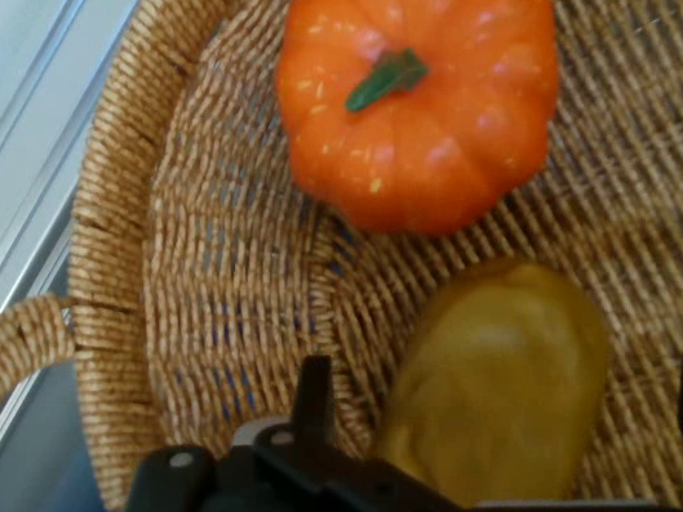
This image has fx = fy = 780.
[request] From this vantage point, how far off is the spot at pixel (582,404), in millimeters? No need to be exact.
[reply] About 182 millimeters.
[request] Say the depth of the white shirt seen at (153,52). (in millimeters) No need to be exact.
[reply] I can't spot any white shirt.
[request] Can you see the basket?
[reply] Yes
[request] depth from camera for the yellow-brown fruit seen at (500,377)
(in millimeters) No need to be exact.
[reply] The camera is 183 millimeters from the yellow-brown fruit seen at (500,377).
